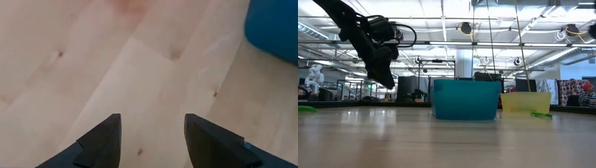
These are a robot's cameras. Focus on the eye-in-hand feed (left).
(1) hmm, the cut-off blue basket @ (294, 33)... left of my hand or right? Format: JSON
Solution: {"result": "right"}
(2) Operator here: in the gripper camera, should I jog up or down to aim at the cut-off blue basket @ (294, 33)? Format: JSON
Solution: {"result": "up"}
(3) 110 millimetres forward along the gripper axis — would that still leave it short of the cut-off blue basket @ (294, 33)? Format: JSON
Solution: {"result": false}
